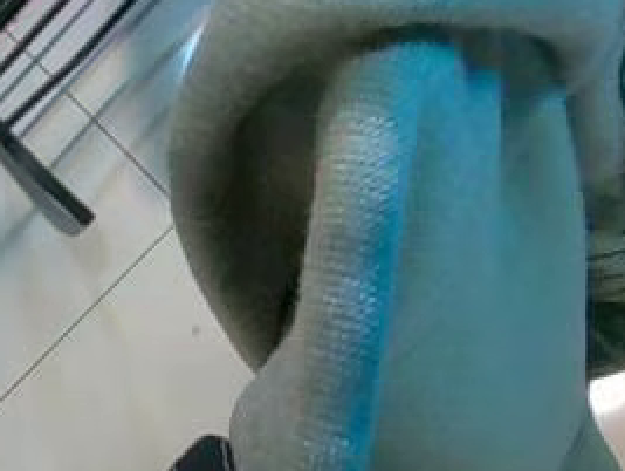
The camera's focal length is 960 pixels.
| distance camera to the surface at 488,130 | 9 centimetres |
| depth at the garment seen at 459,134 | 9 centimetres |
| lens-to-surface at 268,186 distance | 9 centimetres |
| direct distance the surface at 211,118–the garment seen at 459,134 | 2 centimetres |
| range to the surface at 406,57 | 8 centimetres |
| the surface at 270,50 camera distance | 8 centimetres |
